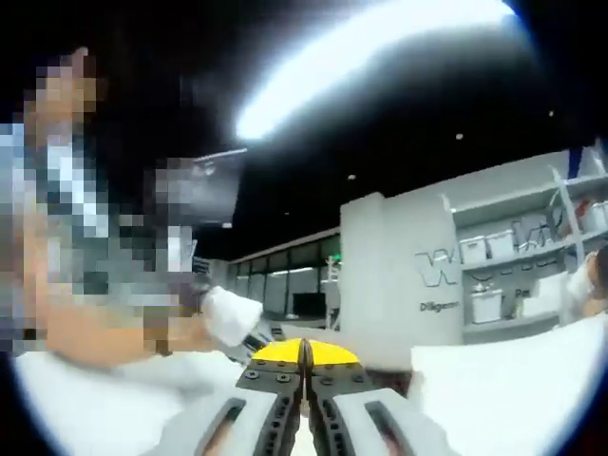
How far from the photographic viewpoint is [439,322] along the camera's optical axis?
1.89 meters

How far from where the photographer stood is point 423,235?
2.32 m

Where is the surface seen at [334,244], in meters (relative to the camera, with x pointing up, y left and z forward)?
(0.017, -0.621, 4.058)

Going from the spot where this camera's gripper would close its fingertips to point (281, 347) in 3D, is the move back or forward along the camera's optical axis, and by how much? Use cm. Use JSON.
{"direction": "back", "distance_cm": 2.9}

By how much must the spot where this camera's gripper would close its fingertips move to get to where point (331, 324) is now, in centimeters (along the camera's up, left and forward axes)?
(-99.7, -34.6, 239.9)

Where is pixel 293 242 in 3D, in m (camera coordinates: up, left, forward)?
(0.066, 0.269, 4.873)

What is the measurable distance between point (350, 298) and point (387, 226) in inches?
45.51

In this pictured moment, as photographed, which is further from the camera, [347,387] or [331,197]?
[331,197]

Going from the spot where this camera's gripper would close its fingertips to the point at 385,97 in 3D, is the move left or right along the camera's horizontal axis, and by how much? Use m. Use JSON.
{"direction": "right", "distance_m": 0.722}

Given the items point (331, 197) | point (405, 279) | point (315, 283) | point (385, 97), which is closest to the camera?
point (385, 97)

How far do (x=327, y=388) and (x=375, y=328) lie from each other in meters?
2.63

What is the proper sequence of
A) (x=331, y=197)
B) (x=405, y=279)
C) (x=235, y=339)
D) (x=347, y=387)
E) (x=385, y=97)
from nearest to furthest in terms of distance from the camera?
1. (x=347, y=387)
2. (x=235, y=339)
3. (x=385, y=97)
4. (x=405, y=279)
5. (x=331, y=197)

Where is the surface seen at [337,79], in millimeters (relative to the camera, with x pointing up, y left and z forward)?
(1398, -282, 1246)

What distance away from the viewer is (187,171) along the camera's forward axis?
0.78 m

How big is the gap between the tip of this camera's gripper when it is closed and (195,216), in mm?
732

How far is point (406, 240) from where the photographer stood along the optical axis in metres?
2.48

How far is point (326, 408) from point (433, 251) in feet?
8.75

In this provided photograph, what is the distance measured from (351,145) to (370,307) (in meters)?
2.00

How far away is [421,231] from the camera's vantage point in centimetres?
234.5

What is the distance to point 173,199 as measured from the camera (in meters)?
0.75

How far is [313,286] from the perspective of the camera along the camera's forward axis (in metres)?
4.22

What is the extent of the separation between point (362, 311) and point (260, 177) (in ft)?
7.54

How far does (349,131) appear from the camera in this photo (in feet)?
5.98

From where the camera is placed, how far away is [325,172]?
251.1 centimetres

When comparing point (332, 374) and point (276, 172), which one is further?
point (276, 172)

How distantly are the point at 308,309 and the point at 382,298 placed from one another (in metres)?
1.86

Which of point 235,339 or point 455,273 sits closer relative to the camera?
point 235,339
